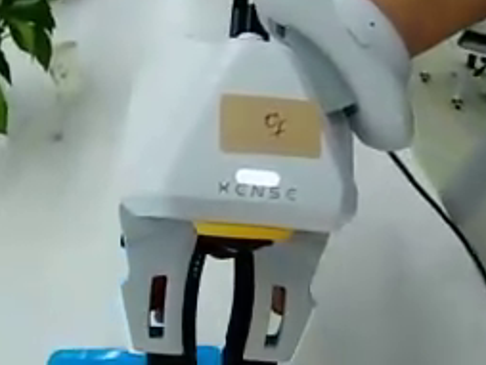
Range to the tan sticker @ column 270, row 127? 96 millimeters.
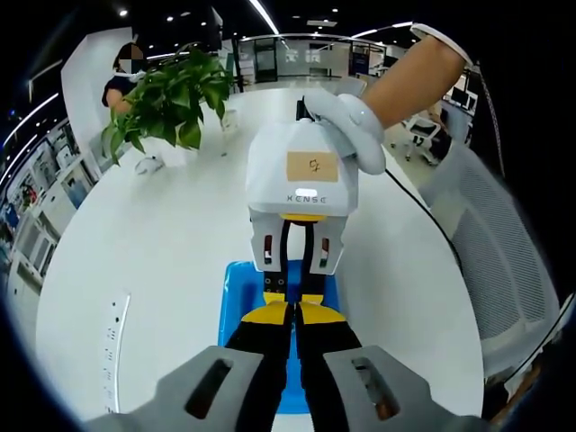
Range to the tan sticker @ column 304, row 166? 92 millimeters.
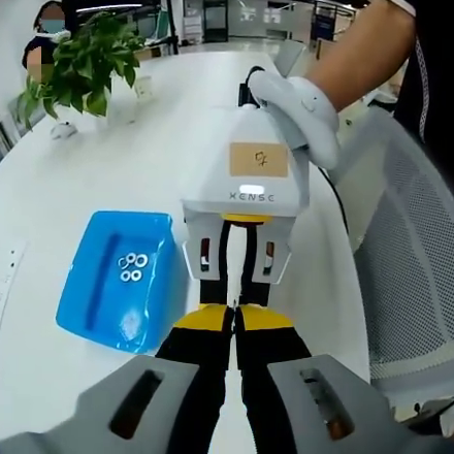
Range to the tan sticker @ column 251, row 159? 93 millimeters.
